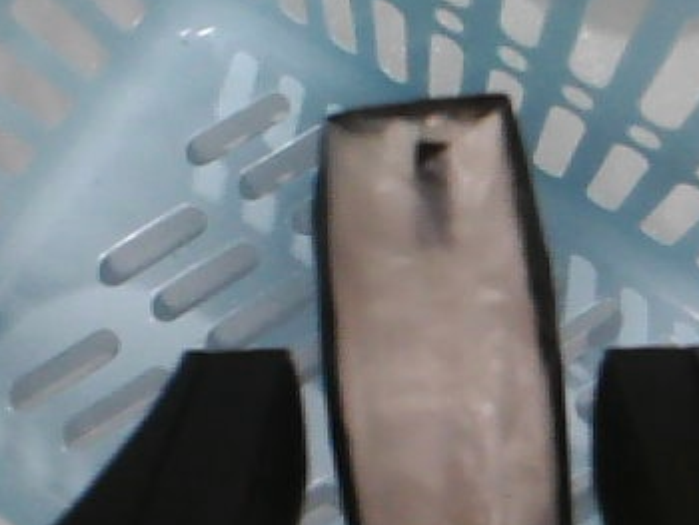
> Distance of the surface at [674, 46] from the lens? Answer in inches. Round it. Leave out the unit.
7
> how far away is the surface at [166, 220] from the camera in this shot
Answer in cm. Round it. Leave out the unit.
33
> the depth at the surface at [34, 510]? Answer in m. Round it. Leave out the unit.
0.32
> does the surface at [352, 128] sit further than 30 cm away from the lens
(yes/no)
No.
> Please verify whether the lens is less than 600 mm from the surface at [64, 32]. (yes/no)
Yes.
